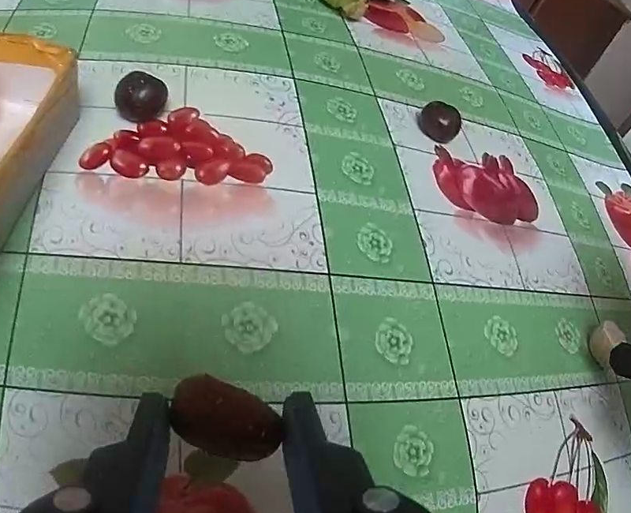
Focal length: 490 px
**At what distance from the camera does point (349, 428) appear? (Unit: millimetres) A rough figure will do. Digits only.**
188

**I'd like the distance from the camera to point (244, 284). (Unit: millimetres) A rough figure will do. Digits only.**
207

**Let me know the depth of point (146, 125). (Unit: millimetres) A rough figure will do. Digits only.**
236

